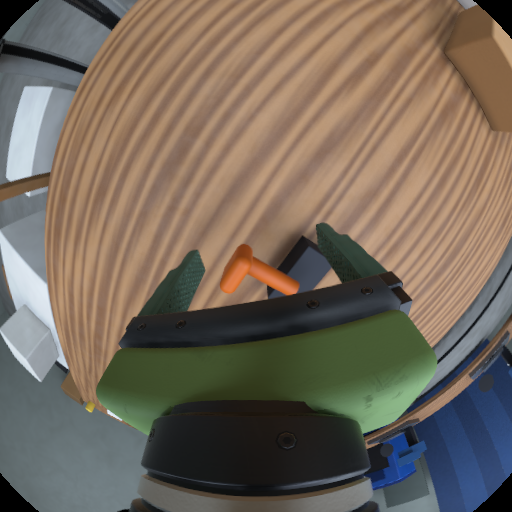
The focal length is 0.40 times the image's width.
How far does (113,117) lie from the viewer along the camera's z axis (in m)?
0.259

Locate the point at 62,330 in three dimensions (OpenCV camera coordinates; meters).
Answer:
(-0.832, 0.320, 0.541)

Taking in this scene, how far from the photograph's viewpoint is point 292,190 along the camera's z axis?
329 mm

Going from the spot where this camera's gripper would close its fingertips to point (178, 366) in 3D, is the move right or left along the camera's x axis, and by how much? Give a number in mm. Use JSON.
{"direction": "left", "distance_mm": 25}

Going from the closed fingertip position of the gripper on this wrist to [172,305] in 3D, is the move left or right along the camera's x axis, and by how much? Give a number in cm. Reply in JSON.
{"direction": "left", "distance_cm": 5.6}

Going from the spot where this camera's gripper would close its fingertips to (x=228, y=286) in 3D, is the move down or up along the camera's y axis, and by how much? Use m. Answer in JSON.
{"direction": "down", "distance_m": 0.043}

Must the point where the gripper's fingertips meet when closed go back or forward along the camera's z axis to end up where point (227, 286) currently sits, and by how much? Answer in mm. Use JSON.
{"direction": "forward", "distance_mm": 48}

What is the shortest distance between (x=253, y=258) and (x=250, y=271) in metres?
0.018

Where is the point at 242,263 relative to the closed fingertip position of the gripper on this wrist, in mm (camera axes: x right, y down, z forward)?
(-17, 15, 36)

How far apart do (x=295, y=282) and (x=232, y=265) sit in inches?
4.28

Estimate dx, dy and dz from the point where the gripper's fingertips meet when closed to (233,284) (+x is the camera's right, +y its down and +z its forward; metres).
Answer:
(-0.028, 0.040, 0.046)

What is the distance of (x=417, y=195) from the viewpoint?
317mm

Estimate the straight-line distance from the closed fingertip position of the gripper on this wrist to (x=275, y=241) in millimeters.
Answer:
187

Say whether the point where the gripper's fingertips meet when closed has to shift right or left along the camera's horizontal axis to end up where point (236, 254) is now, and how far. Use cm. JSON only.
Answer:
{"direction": "left", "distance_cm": 2.5}

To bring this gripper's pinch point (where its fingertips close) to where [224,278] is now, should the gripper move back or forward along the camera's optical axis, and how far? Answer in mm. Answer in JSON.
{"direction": "forward", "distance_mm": 48}

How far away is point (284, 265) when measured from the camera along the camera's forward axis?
36.4 cm

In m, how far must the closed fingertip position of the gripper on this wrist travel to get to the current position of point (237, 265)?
0.046

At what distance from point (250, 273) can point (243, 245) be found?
4.3 cm

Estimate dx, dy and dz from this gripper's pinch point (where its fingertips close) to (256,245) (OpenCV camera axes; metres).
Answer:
(-0.001, -0.012, 0.187)

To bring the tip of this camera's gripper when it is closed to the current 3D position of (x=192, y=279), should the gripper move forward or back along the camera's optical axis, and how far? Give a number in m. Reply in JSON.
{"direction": "back", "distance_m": 0.025}
